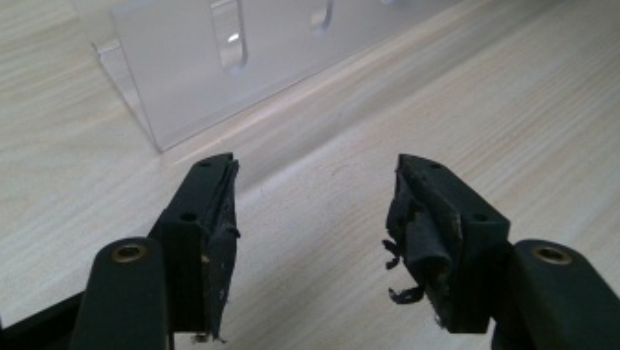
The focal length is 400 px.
Checking: how far is the rack at (206, 57) from pixel (116, 11)? Answer in a sentence.
Answer: Measured point to point, the rack at (206, 57) and pixel (116, 11) are 3.5 cm apart.
Relative to the camera, is the rack at (206, 57) nearer than pixel (490, 255)?
Answer: no
How much deeper does pixel (85, 41) sit in the image than pixel (371, 294)? Answer in a sentence.
Answer: Taking pixel (371, 294) as the reference, pixel (85, 41) is farther away by 3.8 cm.
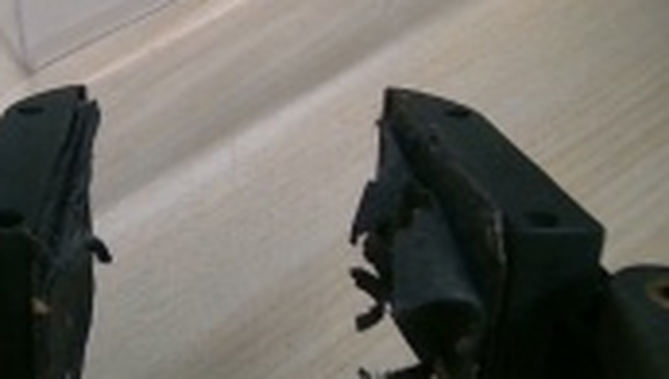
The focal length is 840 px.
Checking: how far is pixel (106, 117) from pixel (458, 353)? Answer in a sentence.
Answer: Measured point to point, pixel (106, 117) and pixel (458, 353) are 9.5 cm apart.
Relative to the camera, is pixel (288, 164) nearer than pixel (458, 353)?
Answer: no
How much deeper does pixel (264, 257) sit in the image than pixel (32, 145)? Answer in a sentence.
Answer: Taking pixel (32, 145) as the reference, pixel (264, 257) is farther away by 6.9 cm.
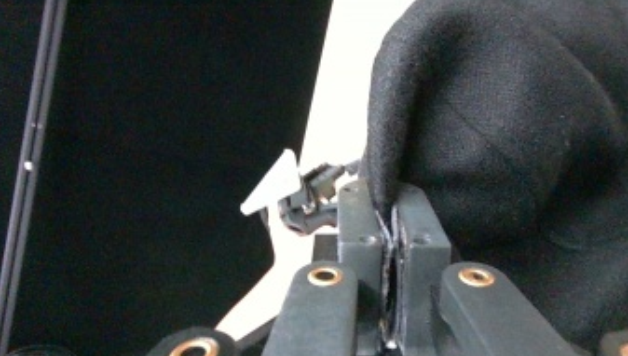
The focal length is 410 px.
Checking: how far is pixel (202, 213) from pixel (481, 327)? Answer in a sentence.
Answer: Measured point to point, pixel (202, 213) and pixel (481, 327) are 126.7 cm apart.
How much deeper does pixel (209, 269) sit in the image than pixel (481, 327)? Answer in a sentence.
Answer: Taking pixel (481, 327) as the reference, pixel (209, 269) is farther away by 126.6 cm.
